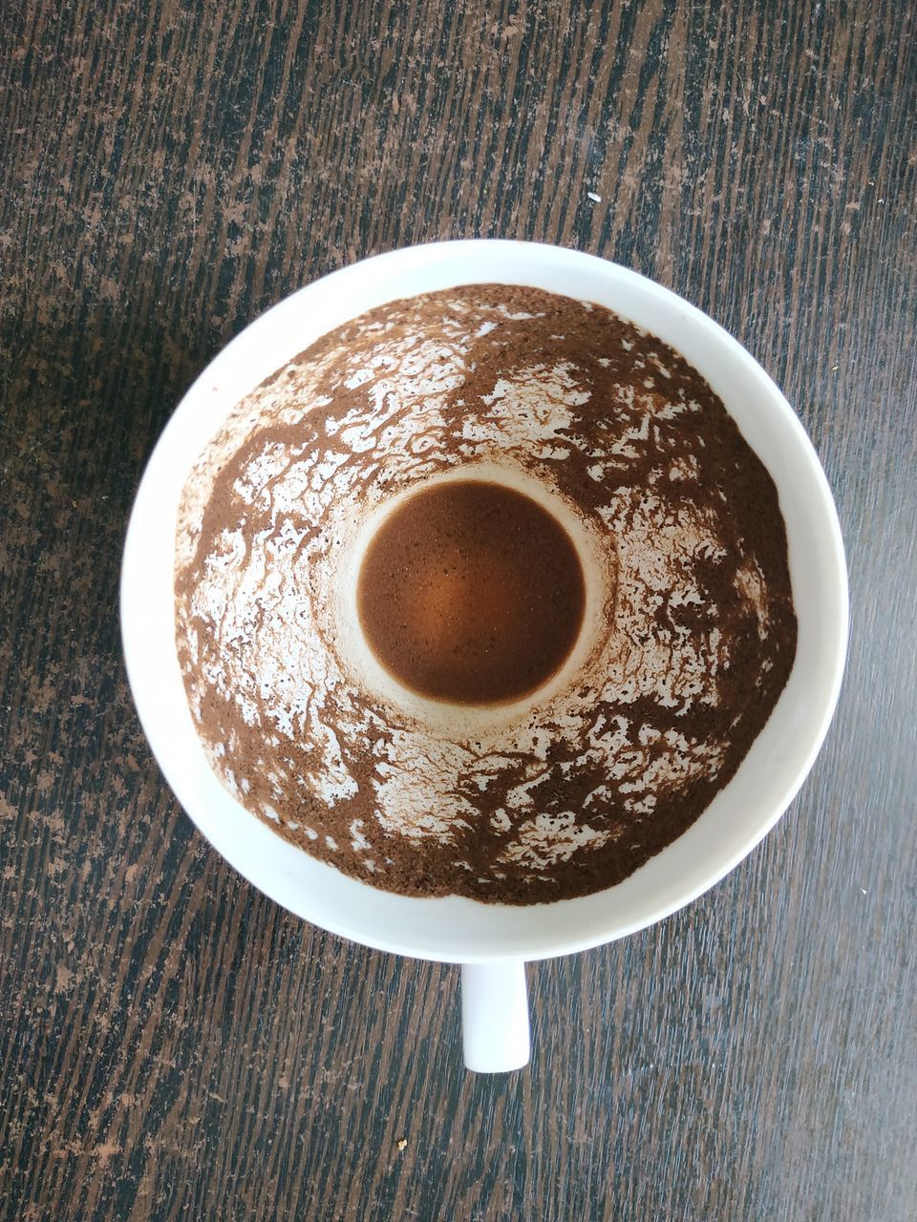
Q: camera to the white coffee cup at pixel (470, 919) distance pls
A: 171 mm from the camera.
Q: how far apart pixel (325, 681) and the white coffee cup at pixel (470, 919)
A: The distance is about 48 mm.
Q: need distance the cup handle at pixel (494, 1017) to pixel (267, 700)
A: I'd say 58 mm.
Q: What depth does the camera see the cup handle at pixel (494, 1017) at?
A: 168 mm or so.
